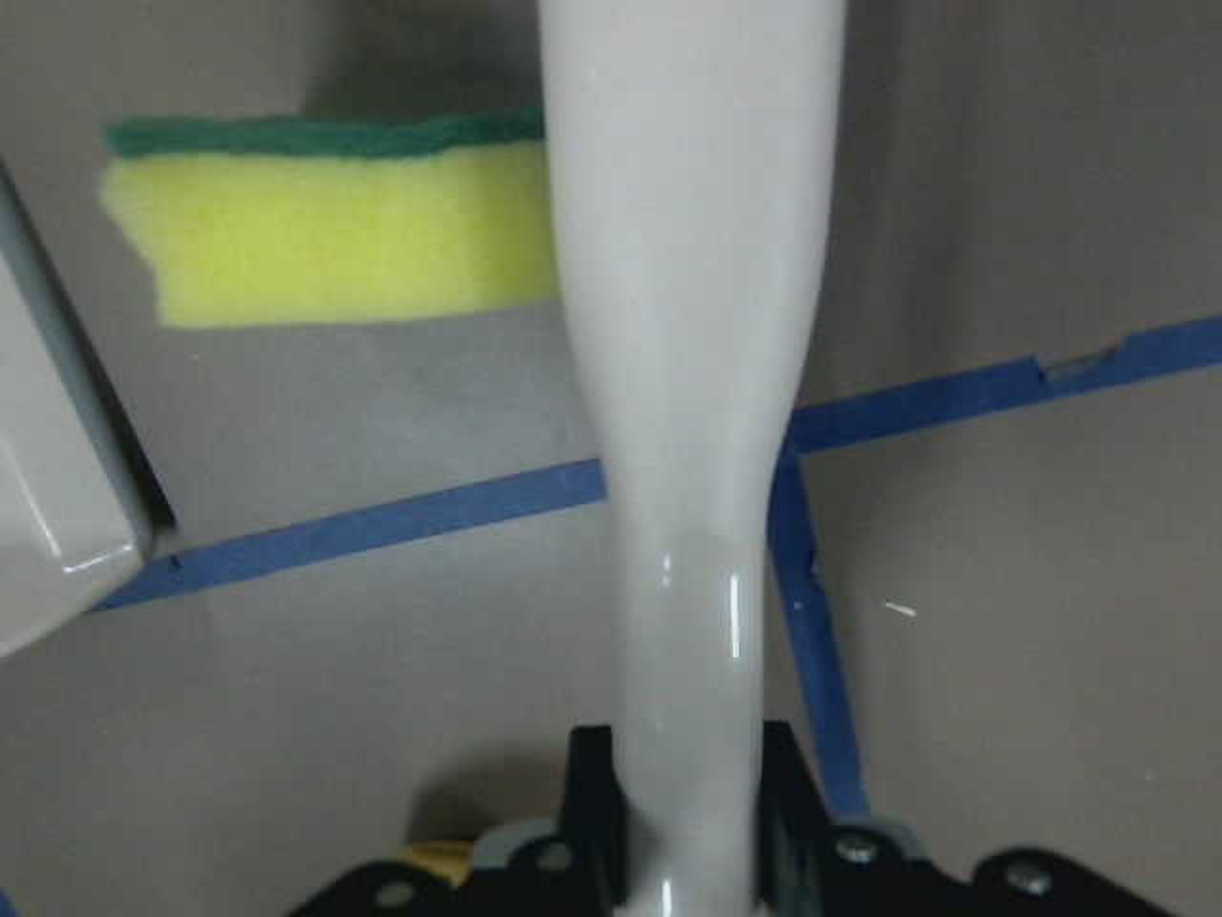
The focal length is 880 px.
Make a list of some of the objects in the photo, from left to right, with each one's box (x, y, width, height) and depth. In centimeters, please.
1. white dish: [0, 172, 149, 483]; 19.6 cm
2. yellow green sponge: [101, 111, 457, 218]; 14.4 cm

